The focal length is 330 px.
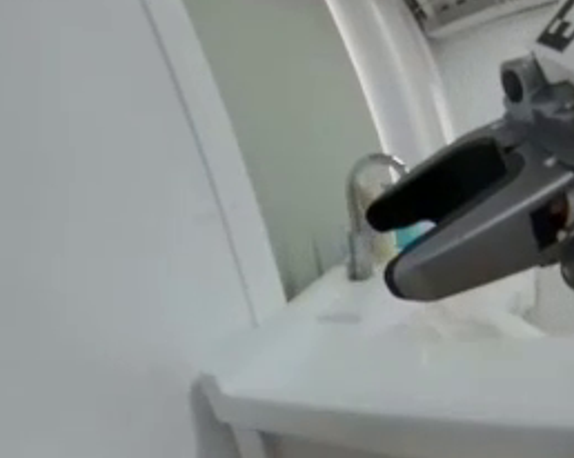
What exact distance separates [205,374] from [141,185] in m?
0.260

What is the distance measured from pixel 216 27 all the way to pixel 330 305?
815 millimetres

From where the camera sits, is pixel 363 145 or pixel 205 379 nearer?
pixel 205 379

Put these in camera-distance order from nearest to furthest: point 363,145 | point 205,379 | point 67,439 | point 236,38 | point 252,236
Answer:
point 67,439 < point 205,379 < point 252,236 < point 236,38 < point 363,145

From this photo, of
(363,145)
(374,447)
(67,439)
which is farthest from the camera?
(363,145)

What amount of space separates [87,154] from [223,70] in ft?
2.090

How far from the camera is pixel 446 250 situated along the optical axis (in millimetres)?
144

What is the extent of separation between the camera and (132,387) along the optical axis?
1.066 ft

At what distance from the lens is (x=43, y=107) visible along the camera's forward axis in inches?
12.53

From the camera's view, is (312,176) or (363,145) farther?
(363,145)

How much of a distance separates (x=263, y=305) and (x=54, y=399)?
0.359 m

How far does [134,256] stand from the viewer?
1.222ft

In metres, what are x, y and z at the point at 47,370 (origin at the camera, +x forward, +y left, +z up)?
(0.252, 0.232, -0.133)

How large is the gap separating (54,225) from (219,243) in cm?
24.3

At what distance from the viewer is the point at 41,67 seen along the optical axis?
326 mm

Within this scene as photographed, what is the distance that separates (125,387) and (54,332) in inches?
4.27

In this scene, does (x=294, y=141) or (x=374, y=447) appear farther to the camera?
(x=294, y=141)

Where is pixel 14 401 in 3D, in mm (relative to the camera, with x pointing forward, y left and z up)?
(215, 251, -155)

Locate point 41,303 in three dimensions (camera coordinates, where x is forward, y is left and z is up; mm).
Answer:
(266, 240, -64)

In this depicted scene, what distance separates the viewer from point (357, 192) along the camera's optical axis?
2.514 feet

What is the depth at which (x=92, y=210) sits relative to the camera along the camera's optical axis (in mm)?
341

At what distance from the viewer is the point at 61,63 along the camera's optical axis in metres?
0.349

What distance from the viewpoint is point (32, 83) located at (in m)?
0.313
